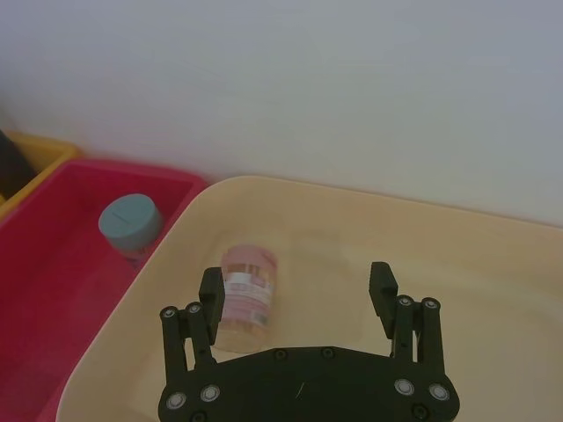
[INFO] the surface at (18, 43) range from camera (m): 0.327
[INFO] the surface at (463, 340) camera depth (m): 0.277
[INFO] the surface at (34, 227) range from camera (m): 0.353
[INFO] depth at the surface at (320, 172) (m): 0.306
[INFO] the surface at (482, 227) camera range (m): 0.271
[INFO] estimated depth of the surface at (340, 329) (m): 0.295
